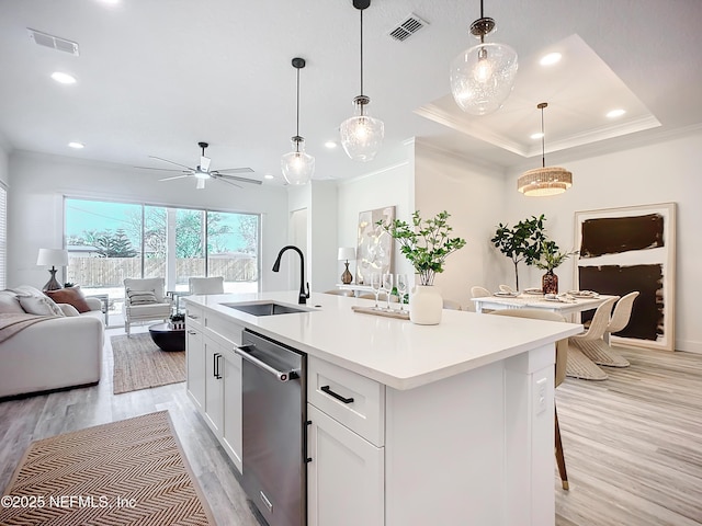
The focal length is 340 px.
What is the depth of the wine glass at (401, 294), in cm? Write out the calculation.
Opposite edges: (400, 273), (404, 310)
Real span ≈ 19.8 cm
Span in the image = √((404 − 400)² + (310 − 273)²) = 37 px
Distance = focal length × real span / span in the image = 340 × 19.8 / 37 = 181.9 cm
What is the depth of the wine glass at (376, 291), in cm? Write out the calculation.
Opposite edges: (376, 270), (375, 307)
Real span ≈ 21.9 cm
Span in the image = √((376 − 375)² + (307 − 270)²) = 37 px
Distance = focal length × real span / span in the image = 340 × 21.9 / 37 = 201.2 cm
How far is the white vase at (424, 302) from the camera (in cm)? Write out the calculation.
Opposite edges: (426, 285), (426, 325)
Real span ≈ 18.6 cm
Span in the image = 325 − 285 = 40 px
Distance = focal length × real span / span in the image = 340 × 18.6 / 40 = 158.1 cm
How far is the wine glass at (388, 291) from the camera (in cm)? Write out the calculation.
Opposite edges: (387, 272), (387, 308)
Real span ≈ 20.7 cm
Span in the image = 308 − 272 = 36 px
Distance = focal length × real span / span in the image = 340 × 20.7 / 36 = 195.5 cm
